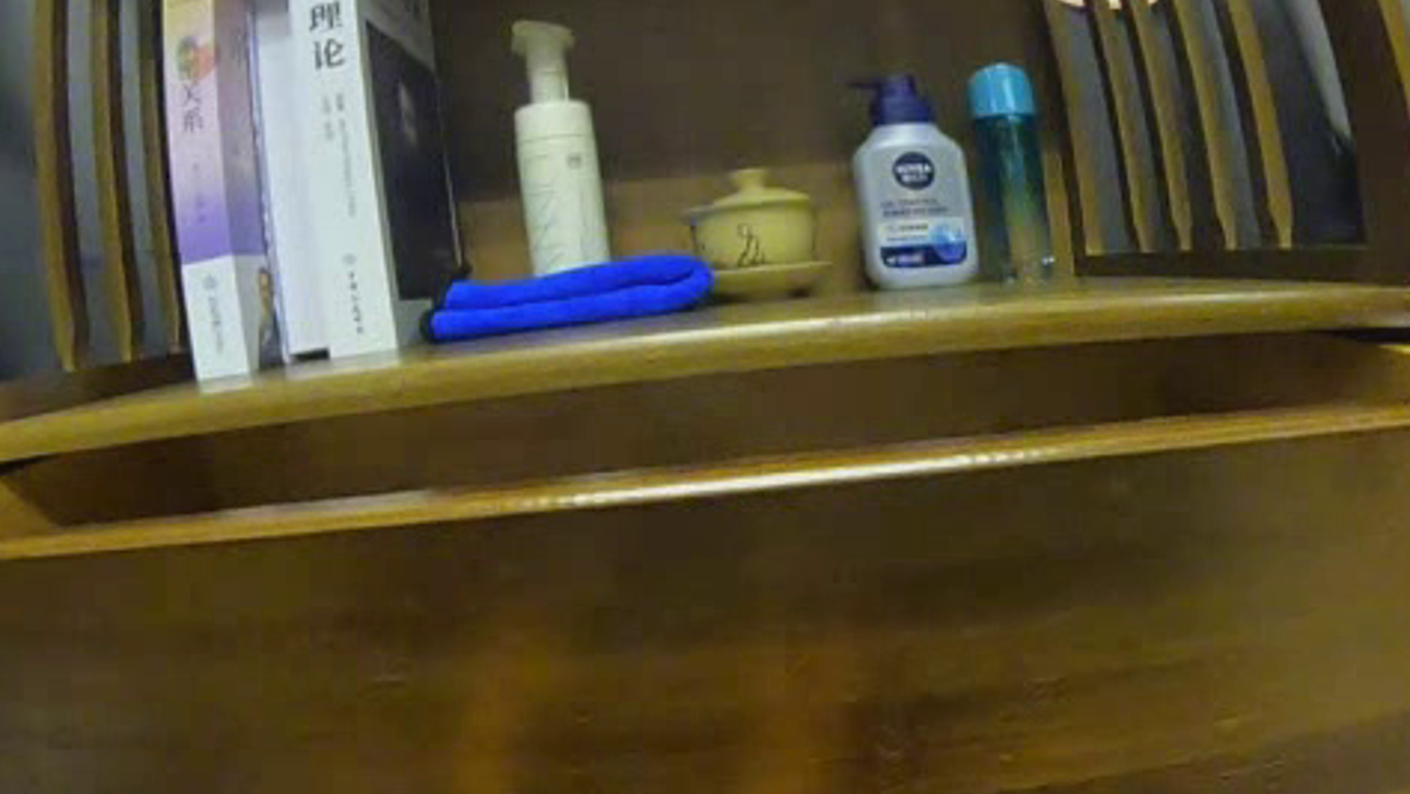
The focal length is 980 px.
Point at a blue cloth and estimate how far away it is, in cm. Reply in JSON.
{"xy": [614, 289], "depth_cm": 46.5}
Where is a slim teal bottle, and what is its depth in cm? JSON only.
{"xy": [998, 90], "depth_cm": 46.6}
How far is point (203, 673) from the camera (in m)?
0.141
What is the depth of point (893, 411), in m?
0.337
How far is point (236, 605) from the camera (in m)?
0.137
